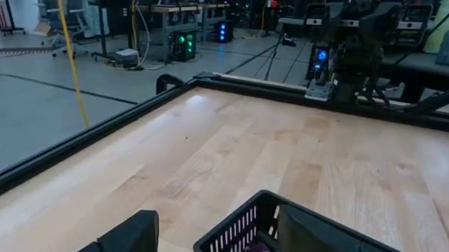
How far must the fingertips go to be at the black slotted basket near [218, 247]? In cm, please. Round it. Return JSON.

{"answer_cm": 15}

